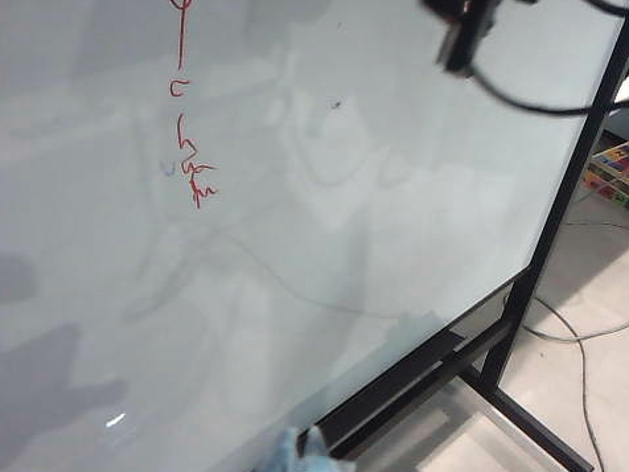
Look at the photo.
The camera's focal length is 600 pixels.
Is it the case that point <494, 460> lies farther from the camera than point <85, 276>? yes
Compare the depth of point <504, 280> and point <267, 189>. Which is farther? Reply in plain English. Out of point <504, 280> and point <267, 189>, the one further from the camera is point <504, 280>.
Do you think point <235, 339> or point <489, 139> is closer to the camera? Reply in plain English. Weighing point <235, 339> against point <489, 139> for camera distance, the nearer is point <235, 339>.
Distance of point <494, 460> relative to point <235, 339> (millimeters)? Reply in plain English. The vector from point <235, 339> to point <494, 460> has a length of 945 mm.
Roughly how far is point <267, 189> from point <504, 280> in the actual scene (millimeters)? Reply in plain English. The distance separating point <267, 189> and point <504, 280> is roughly 676 mm.
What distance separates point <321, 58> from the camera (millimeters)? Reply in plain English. Point <321, 58> appears at a camera distance of 452 mm.
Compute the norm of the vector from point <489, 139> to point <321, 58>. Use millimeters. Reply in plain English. The direct distance between point <489, 139> and point <321, 58> works out to 329 mm.
